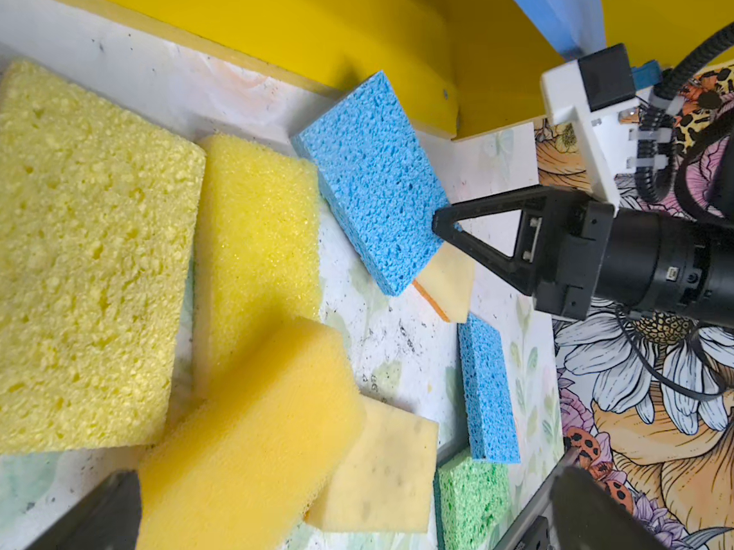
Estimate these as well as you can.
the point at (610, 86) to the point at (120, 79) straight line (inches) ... 10.2
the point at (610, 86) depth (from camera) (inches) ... 9.9
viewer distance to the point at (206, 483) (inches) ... 6.5
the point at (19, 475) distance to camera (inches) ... 5.9
